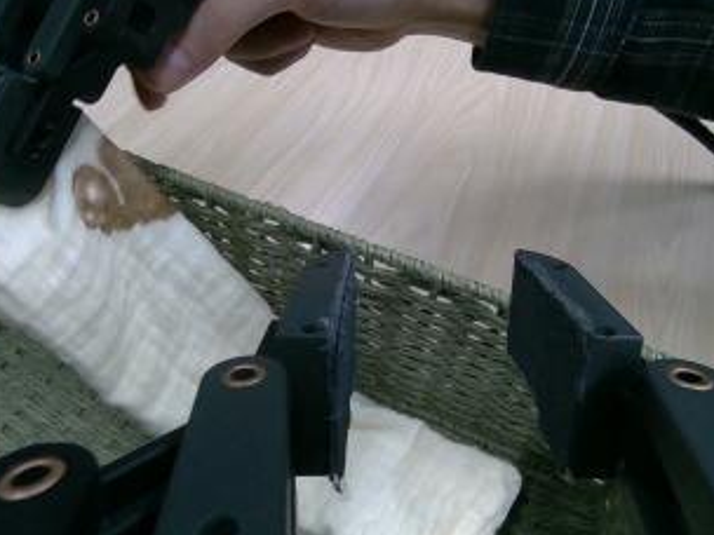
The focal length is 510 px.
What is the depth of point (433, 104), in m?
0.47
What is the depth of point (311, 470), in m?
0.08
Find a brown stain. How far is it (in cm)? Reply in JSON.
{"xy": [111, 212], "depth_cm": 18.5}
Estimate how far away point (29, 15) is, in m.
0.16
